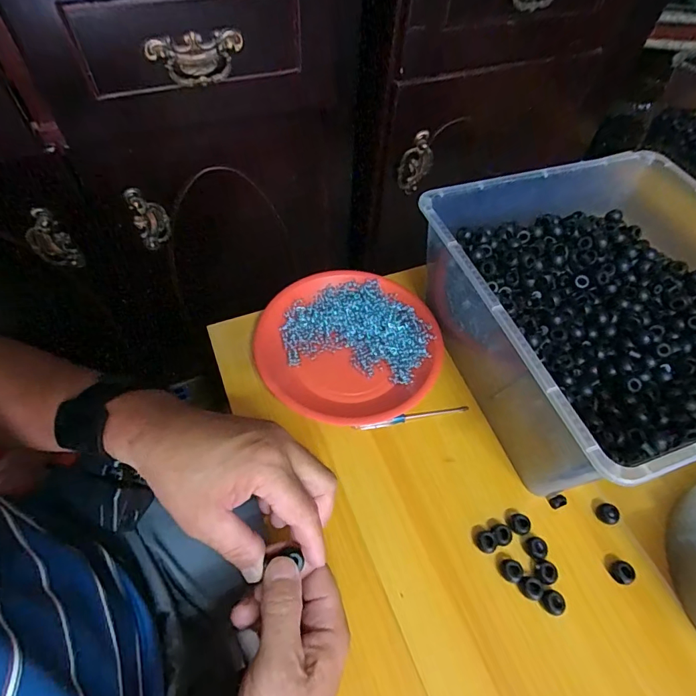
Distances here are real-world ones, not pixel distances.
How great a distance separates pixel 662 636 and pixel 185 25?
666 mm

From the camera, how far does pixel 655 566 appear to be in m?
0.370

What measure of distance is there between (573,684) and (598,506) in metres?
0.143

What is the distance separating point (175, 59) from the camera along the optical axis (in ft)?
1.341

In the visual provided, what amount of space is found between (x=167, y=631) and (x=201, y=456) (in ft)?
0.702

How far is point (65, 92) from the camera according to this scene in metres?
0.413

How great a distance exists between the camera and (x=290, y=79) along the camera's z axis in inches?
18.34

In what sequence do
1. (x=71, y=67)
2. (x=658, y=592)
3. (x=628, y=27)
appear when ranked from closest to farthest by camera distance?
(x=658, y=592) < (x=71, y=67) < (x=628, y=27)

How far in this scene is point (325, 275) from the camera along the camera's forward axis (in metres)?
0.513

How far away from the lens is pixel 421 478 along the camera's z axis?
15.82 inches

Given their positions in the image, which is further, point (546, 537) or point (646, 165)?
point (646, 165)

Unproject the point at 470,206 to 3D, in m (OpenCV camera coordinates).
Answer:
(0.127, -0.146, 0.444)

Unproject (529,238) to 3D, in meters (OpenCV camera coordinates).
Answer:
(0.192, -0.115, 0.453)

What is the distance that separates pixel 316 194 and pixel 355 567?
47.3 centimetres

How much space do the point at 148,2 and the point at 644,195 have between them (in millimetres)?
545

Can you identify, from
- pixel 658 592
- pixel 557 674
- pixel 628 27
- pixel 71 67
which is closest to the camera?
pixel 557 674

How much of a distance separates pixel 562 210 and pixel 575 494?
30.9cm

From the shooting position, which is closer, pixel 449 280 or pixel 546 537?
pixel 546 537

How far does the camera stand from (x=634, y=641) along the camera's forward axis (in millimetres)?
338

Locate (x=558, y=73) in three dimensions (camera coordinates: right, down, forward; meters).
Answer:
(0.260, -0.338, 0.529)

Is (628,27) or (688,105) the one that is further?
(688,105)

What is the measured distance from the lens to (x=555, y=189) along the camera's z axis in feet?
1.518

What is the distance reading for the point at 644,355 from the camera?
1.392ft
